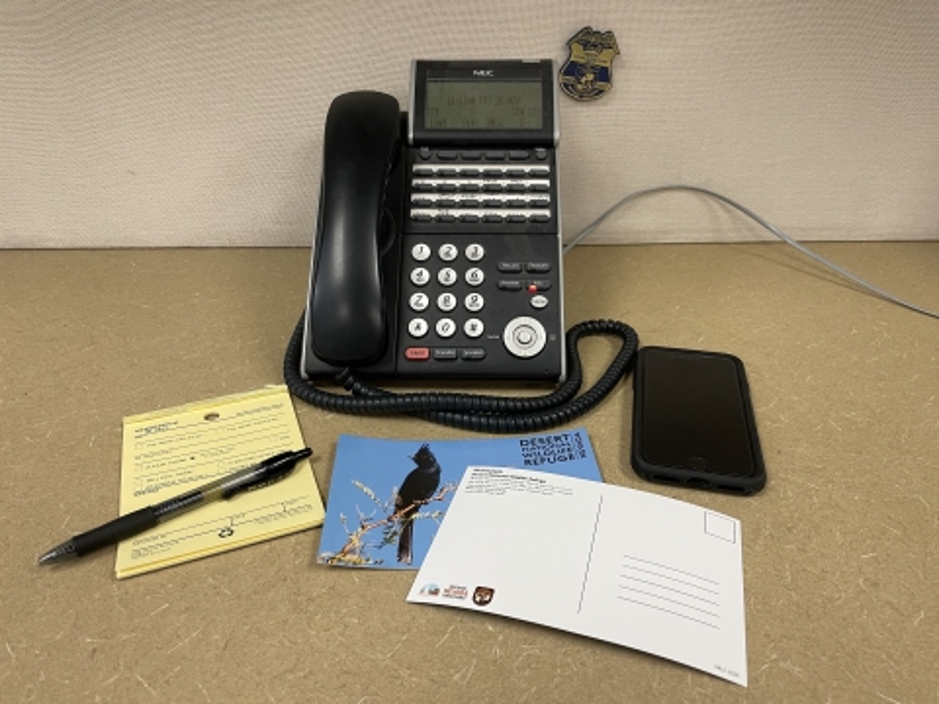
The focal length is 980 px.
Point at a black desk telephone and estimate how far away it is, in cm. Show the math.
Location: (445, 249)
Edge pixels: (433, 417), (456, 61)
Apparent size = sqrt((456 - 433)^2 + (417 - 61)^2) = 357 px
Physical size ≈ 20.9 cm
Distance from the camera = focal length * physical size / apparent size = 980 * 20.9 / 357 = 57.4 cm
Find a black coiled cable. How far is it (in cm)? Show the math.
Location: (472, 401)
Edge pixels: (300, 397), (628, 370)
Apparent size = sqrt((628 - 300)^2 + (397 - 370)^2) = 329 px
Physical size ≈ 18.4 cm
Distance from the camera = focal length * physical size / apparent size = 980 * 18.4 / 329 = 54.8 cm
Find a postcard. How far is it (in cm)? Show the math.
Location: (595, 566)
Edge pixels: (443, 527), (740, 601)
Apparent size = sqrt((740 - 443)^2 + (601 - 527)^2) = 306 px
Physical size ≈ 14.5 cm
Distance from the camera = focal length * physical size / apparent size = 980 * 14.5 / 306 = 46.4 cm
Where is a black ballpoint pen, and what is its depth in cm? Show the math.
Location: (177, 507)
Edge pixels: (40, 562), (312, 452)
Apparent size = sqrt((312 - 40)^2 + (562 - 452)^2) = 293 px
Physical size ≈ 14.7 cm
Distance from the camera = focal length * physical size / apparent size = 980 * 14.7 / 293 = 49.2 cm
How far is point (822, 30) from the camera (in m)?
0.609
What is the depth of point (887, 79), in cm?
63.2
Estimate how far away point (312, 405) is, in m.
0.561
